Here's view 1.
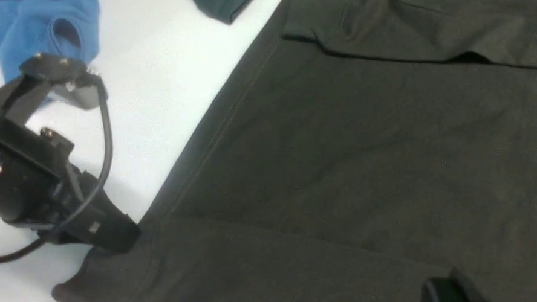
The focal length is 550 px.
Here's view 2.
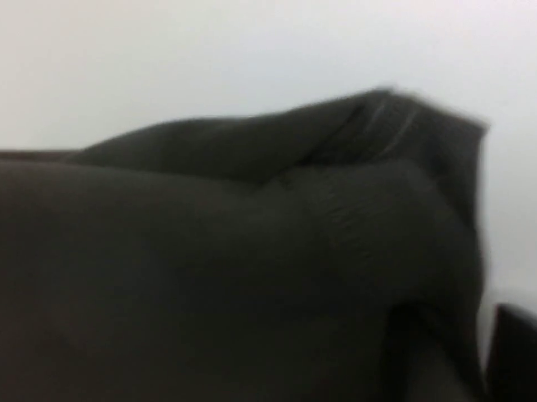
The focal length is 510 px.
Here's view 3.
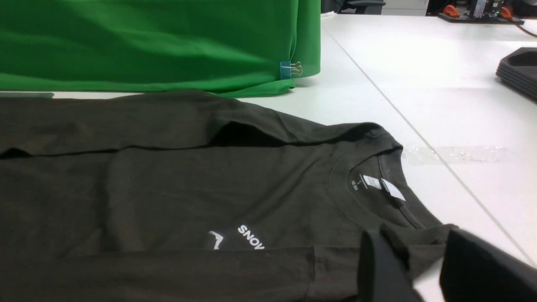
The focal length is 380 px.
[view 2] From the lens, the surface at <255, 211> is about 13.7 cm away.
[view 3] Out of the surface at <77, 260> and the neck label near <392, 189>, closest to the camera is the surface at <77, 260>.
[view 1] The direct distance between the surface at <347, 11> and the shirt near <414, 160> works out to 17.5 cm.
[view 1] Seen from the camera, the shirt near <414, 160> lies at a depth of 40.9 cm.
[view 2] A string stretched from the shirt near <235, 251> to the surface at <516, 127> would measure 7.6 cm.
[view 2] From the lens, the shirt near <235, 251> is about 13.5 cm away.
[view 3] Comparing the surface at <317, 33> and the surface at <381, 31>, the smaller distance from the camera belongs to the surface at <317, 33>.
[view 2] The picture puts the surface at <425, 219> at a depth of 13.3 cm.
